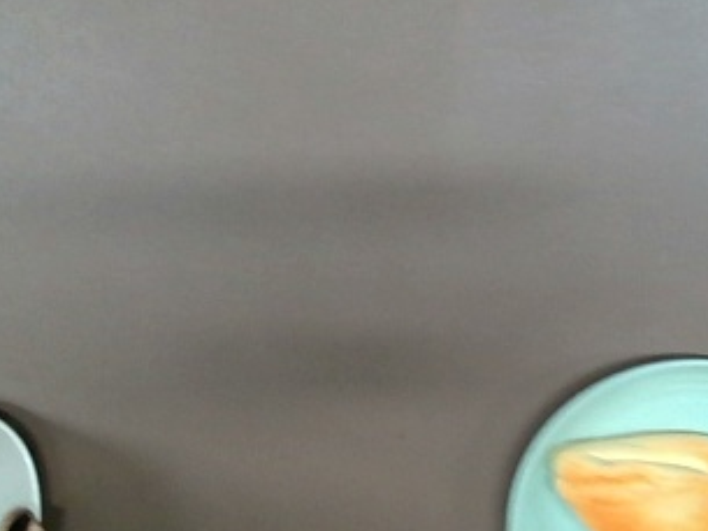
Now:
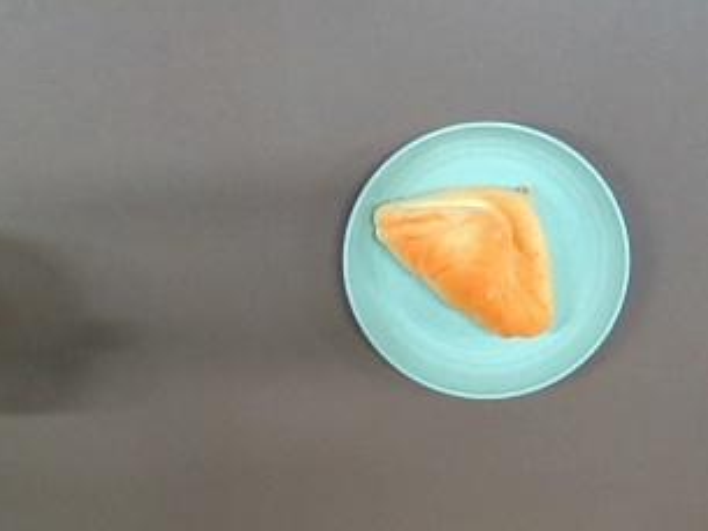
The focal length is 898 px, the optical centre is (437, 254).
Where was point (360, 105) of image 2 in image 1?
[546, 317]
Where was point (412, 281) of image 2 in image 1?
out of view
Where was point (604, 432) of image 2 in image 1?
out of view
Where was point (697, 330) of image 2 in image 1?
out of view
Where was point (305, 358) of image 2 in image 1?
out of view
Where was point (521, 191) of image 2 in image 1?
out of view
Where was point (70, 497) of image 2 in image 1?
out of view
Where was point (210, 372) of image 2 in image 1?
out of view
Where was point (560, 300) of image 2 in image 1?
out of view
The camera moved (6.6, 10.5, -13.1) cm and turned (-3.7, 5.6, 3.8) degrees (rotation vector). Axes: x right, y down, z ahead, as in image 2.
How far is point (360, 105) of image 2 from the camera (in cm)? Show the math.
Match in image 1: (546, 317)
Lens distortion: small
With the camera's turn undone = (546, 317) rotated by (3.7, -5.6, -3.8) degrees = (460, 254)
Shift in y = 254 - 105 = 149 px
Pixels from centre = 254 - 254 = 0 px
Depth = (focal length * move down - pixels from centre * move ahead) / shift = (898 * 10.5 - 0 * (-13.1)) / 149 = (9429 - 0) / 149 = 9429 / 149 = 63.3 cm
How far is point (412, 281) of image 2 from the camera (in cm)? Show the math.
Match in image 1: out of view, so can't triangulate
Depth by eye ~ 64.3 cm
